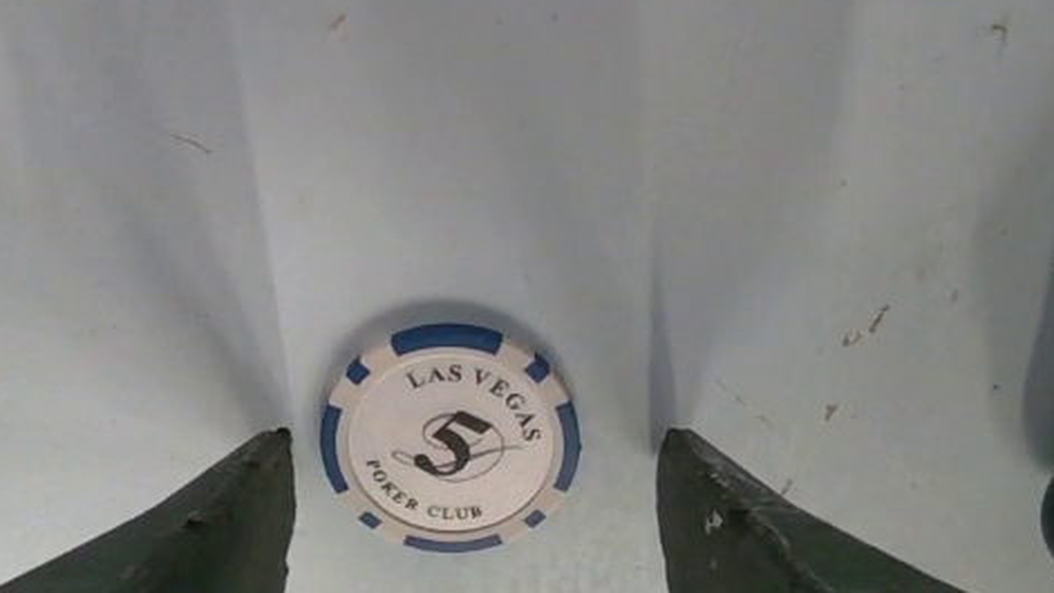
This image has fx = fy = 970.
Query: Compared to 1 inch, is the chip wider? Answer yes or no.
Result: Yes
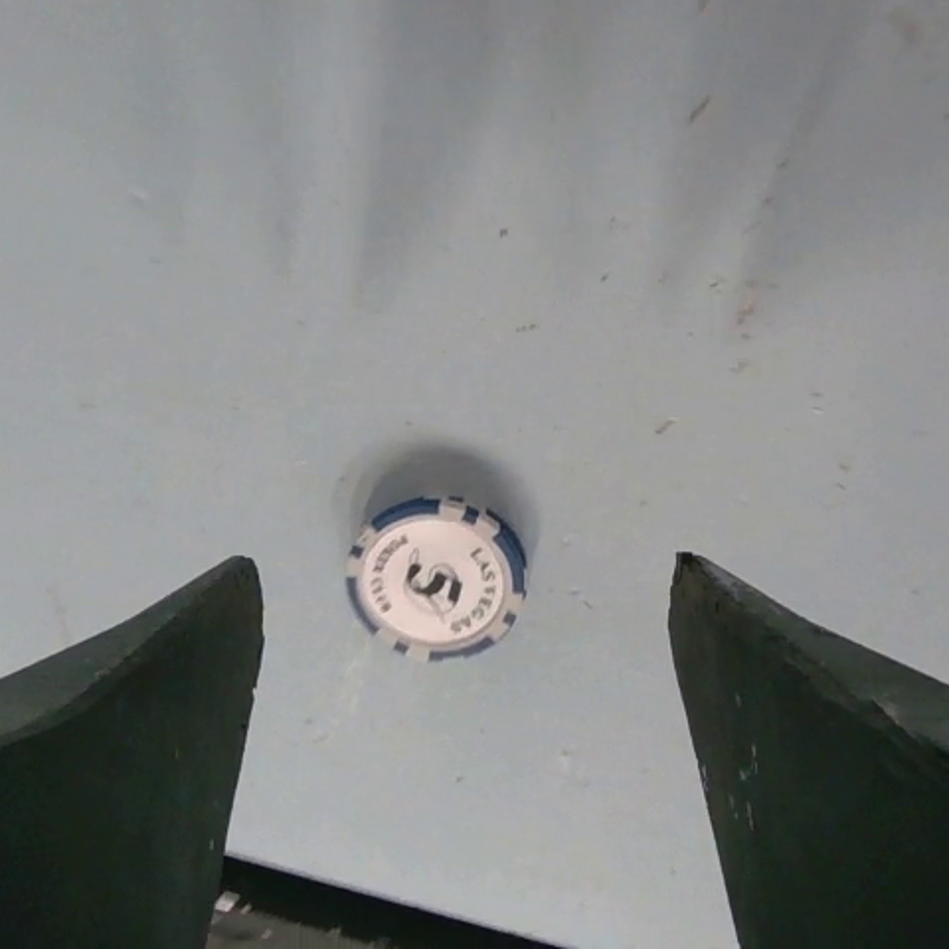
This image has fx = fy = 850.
Query: Compared to 3.8 inches, is the white-and-blue poker chip wider? Answer yes or no.
Result: No
